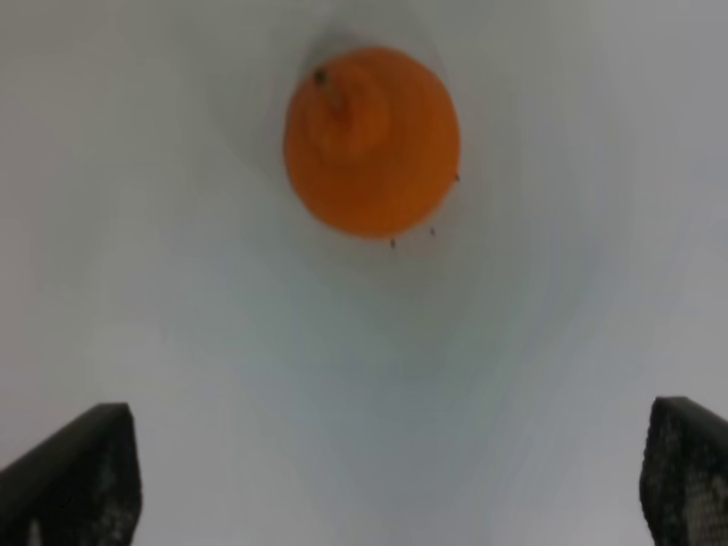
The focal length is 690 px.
Input: Let me know the depth of pixel (623,24). Answer in cm. Roughly is fine. Number only.
Output: 35
Input: Report the depth value at pixel (528,135). Answer in cm. Roughly is fine. Number only.
Output: 35
Input: Measure pixel (22,63) to pixel (622,465), straight line. Answer in cm. Roughly is fine. Number only.
Output: 36
Input: How far is pixel (623,24) away from pixel (171,485)? Answer in cm. Roughly is fine. Number only.
Output: 32
Input: Distance between pixel (581,498) and pixel (365,230) please
Answer in cm. Roughly is fine. Number only.
Output: 16
Input: Depth of pixel (171,485) from the viewer? Answer in cm. Roughly is fine. Number only.
Output: 33
Input: From this vantage point, how far off is pixel (365,230)? Answer in cm. Roughly is fine. Number only.
Output: 30
Input: Is the separation between pixel (22,63) and the camera under 80 centimetres?
Output: Yep
